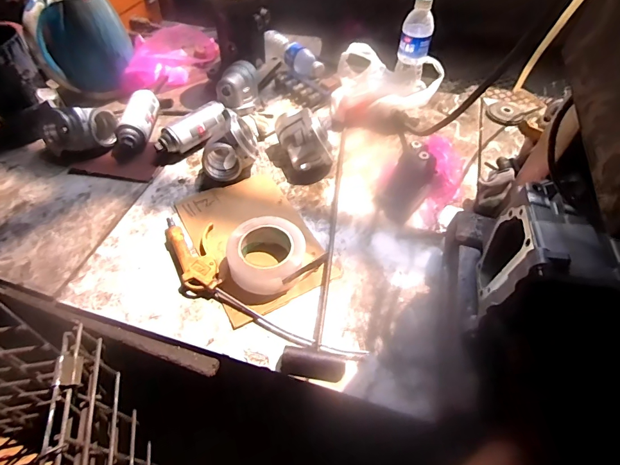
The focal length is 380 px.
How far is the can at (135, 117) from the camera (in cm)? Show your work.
Edges: (149, 90), (127, 148)
Real size ≈ 13.1 cm
Size in pixels = √((149 − 127)² + (148 − 90)²) = 62 px
Distance = focal length × real size ÷ size in pixels = 380 × 13.1 ÷ 62 = 80.3 cm
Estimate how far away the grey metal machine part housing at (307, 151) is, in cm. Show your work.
Edges: (304, 108), (304, 185)
Real size ≈ 15.2 cm
Size in pixels = 185 − 108 = 77 px
Distance = focal length × real size ÷ size in pixels = 380 × 15.2 ÷ 77 = 75.0 cm
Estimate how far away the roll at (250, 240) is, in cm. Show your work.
Edges: (225, 252), (305, 252)
Real size ≈ 12.5 cm
Size in pixels = 305 − 225 = 80 px
Distance = focal length × real size ÷ size in pixels = 380 × 12.5 ÷ 80 = 59.4 cm
